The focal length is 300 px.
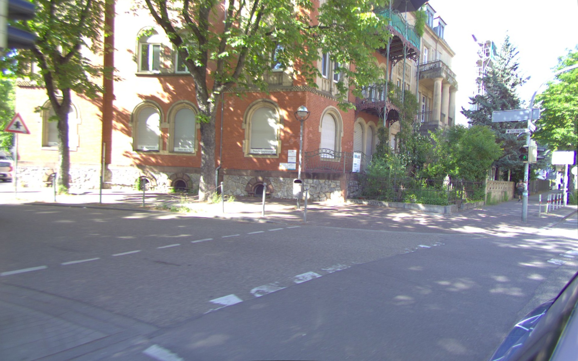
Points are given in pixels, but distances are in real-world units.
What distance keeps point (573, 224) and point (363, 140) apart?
10331 millimetres

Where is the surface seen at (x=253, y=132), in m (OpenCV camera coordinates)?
(-1.62, -2.16, 15.20)

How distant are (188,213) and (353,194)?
753 cm

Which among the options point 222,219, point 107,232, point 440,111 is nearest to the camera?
point 107,232

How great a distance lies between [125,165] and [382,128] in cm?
1397

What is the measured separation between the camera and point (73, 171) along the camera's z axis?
1579cm

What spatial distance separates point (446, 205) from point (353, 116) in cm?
721

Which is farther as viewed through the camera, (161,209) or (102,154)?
(102,154)

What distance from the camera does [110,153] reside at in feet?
52.8

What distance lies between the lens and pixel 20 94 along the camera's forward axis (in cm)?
1564

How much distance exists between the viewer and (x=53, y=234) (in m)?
6.13

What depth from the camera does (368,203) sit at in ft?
43.5

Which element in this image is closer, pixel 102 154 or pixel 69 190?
pixel 69 190

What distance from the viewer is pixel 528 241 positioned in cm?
745

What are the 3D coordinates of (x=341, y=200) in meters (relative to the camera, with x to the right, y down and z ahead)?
(2.56, 1.01, 13.59)

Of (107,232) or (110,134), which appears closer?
(107,232)

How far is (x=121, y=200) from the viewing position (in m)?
11.6

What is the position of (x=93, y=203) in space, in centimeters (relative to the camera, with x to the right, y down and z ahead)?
(-679, 90, 1061)

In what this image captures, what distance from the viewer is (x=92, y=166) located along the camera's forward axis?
1583cm

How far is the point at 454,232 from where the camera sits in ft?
27.7

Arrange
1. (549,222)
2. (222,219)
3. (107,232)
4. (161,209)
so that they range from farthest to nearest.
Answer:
(549,222) → (161,209) → (222,219) → (107,232)

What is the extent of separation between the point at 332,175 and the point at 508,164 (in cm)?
1663

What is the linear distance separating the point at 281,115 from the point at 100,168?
10.0 metres
